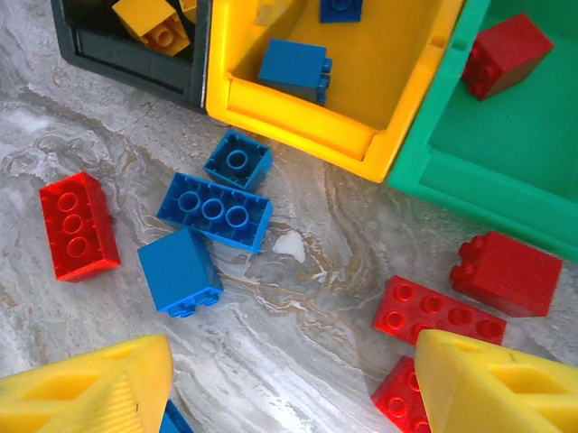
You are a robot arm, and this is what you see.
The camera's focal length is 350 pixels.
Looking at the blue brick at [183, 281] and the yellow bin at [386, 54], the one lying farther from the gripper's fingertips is the yellow bin.
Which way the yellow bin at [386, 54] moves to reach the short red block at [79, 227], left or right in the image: left.
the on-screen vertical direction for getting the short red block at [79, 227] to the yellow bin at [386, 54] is up
